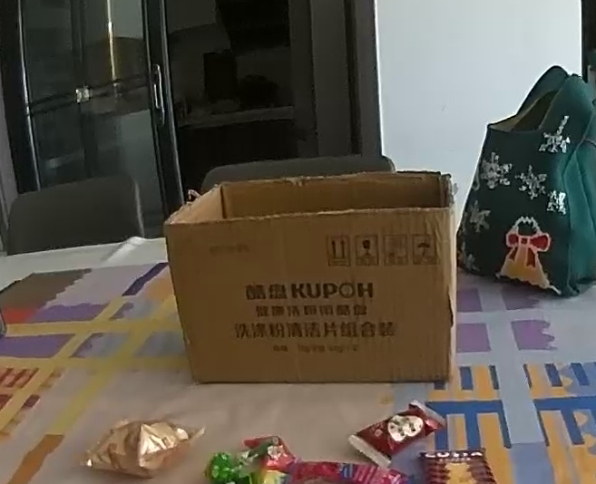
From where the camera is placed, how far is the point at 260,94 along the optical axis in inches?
133.84

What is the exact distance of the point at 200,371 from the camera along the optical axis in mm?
484

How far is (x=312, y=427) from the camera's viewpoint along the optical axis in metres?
0.41

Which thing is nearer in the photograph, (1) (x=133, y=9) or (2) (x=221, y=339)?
(2) (x=221, y=339)

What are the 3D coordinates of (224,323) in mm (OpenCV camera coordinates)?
(-62, 66, 462)

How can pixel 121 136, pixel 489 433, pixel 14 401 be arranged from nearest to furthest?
pixel 489 433, pixel 14 401, pixel 121 136

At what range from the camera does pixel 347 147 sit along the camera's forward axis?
183.8cm

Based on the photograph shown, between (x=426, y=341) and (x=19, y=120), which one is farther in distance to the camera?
(x=19, y=120)

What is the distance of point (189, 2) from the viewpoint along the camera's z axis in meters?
3.30

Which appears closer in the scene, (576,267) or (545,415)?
(545,415)

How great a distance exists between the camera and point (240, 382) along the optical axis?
483 millimetres

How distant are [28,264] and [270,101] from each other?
2543 mm

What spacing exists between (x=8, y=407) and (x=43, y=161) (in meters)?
1.85

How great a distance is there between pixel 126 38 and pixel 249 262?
1.73 meters

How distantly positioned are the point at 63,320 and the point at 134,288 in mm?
117

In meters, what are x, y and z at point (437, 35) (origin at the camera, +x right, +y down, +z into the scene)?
(0.375, -0.611, 1.515)

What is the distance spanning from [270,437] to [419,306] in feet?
0.49

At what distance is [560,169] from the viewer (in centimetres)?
55.4

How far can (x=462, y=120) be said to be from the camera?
5.167 ft

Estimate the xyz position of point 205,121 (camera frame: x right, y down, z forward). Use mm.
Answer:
(-584, -751, 3380)

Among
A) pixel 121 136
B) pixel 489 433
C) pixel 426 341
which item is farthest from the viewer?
pixel 121 136

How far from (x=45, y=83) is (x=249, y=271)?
196.0cm

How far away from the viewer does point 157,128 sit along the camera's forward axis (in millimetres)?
1908
